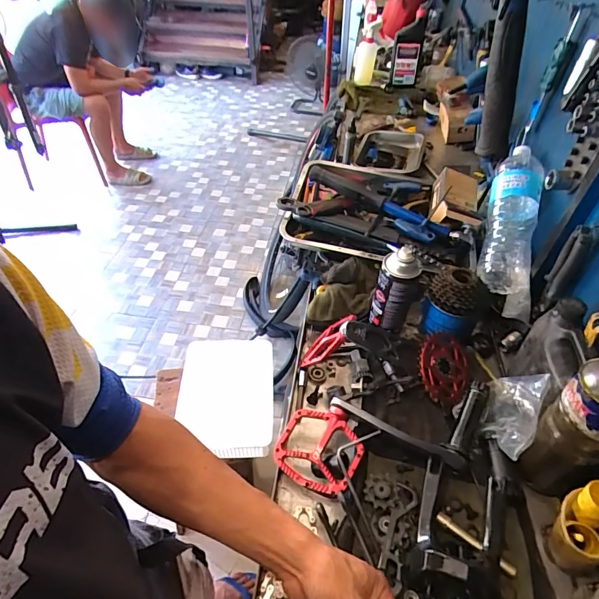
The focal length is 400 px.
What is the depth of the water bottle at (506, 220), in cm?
77.1
